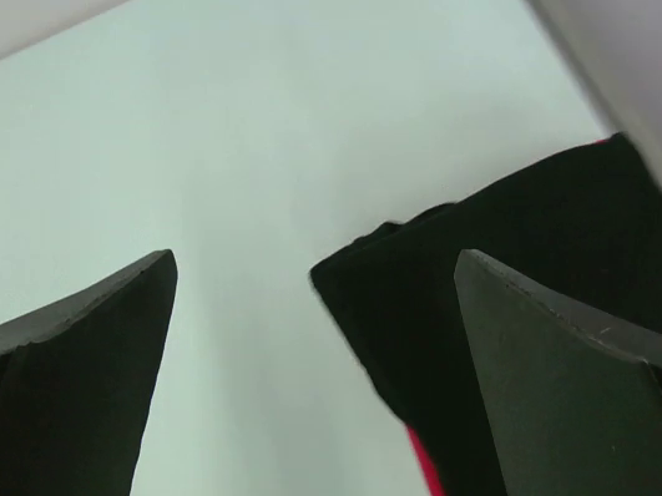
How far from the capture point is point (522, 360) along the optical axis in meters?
0.101

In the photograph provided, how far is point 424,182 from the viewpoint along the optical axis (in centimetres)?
44.4

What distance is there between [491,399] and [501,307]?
25 millimetres

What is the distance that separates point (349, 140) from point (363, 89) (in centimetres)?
6.0

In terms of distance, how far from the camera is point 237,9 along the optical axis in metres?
0.564

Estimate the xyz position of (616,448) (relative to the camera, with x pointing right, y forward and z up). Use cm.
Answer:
(4.0, 7.0, -2.8)

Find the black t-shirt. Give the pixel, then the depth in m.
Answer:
(509, 211), 0.381 m

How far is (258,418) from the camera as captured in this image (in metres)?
0.399

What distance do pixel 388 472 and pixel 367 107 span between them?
1.083ft

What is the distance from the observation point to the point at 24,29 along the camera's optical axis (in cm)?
52.5

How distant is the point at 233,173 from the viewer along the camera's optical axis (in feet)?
1.607

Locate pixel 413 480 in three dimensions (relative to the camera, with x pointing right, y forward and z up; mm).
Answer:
(60, 361, -170)

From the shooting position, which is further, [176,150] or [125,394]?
[176,150]

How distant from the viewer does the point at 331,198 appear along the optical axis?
1.505 feet

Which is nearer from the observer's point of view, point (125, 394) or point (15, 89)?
point (125, 394)

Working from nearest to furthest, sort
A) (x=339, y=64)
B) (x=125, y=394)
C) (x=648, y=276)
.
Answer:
(x=125, y=394)
(x=648, y=276)
(x=339, y=64)

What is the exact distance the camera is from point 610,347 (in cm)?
7.2

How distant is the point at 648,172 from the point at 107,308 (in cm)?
40.1
